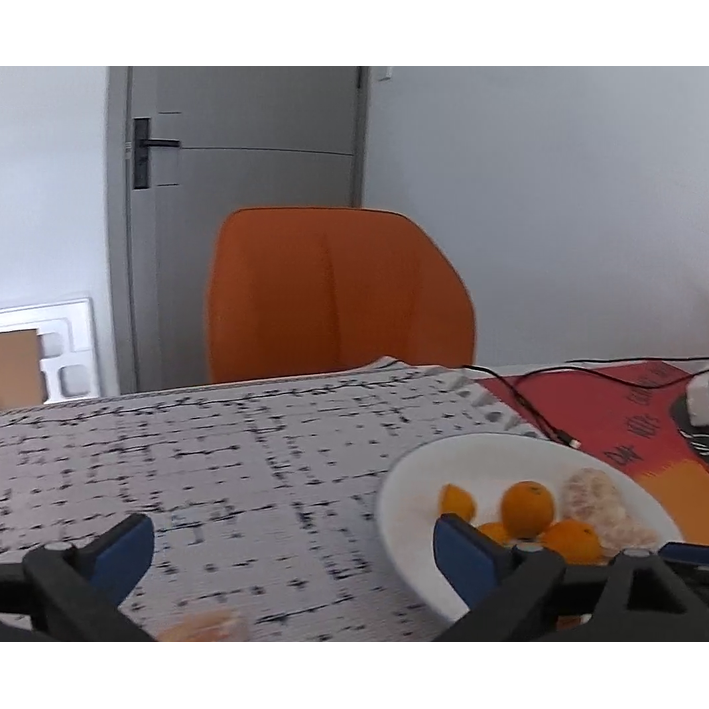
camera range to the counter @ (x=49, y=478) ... 11.8 in
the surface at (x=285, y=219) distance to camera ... 29.8 in
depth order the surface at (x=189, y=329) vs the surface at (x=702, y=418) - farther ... the surface at (x=189, y=329)
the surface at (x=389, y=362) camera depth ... 23.4 in
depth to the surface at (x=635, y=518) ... 11.3 in
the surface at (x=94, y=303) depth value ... 57.3 in
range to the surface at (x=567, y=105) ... 35.1 in
